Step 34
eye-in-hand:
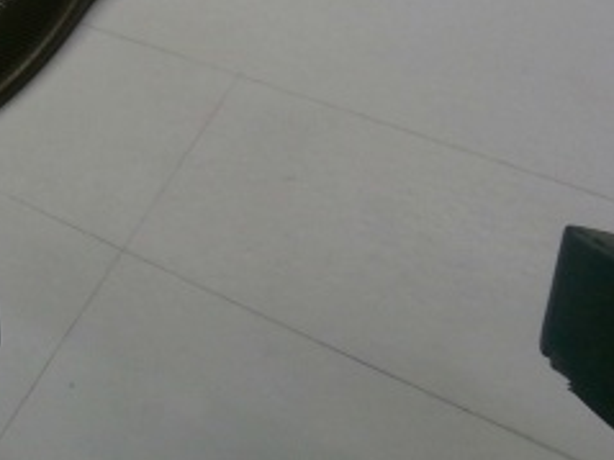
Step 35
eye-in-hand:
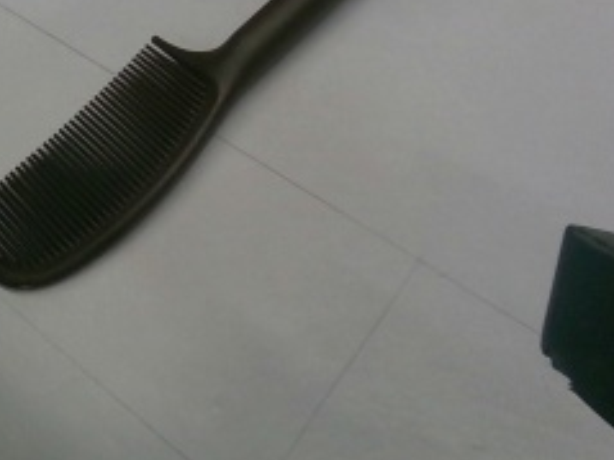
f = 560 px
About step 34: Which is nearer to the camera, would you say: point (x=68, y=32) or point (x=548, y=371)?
point (x=548, y=371)
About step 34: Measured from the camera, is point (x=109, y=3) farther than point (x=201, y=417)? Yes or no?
Yes
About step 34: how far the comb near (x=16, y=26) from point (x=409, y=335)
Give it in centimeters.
21.4
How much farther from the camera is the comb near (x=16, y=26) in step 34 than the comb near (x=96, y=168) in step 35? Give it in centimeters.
4.4
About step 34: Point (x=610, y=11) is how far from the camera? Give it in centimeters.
26.3
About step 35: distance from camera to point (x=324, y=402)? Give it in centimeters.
17.2
